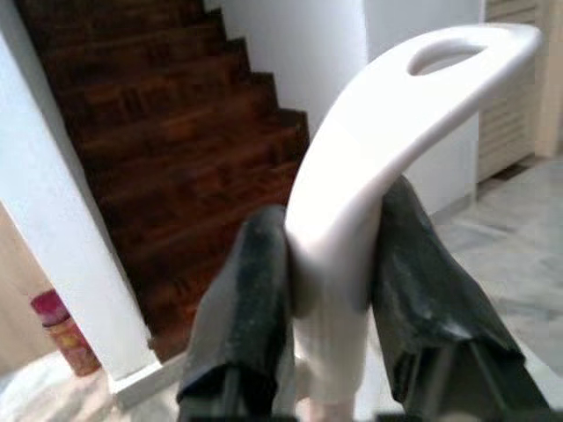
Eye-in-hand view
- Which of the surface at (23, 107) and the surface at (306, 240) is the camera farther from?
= surface at (23, 107)
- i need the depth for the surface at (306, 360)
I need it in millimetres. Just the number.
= 94
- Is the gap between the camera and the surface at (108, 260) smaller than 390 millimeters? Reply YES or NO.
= NO
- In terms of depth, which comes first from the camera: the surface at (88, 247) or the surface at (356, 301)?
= surface at (356, 301)
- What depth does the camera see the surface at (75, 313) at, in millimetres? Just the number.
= 895
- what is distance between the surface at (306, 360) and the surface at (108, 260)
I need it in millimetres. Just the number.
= 920
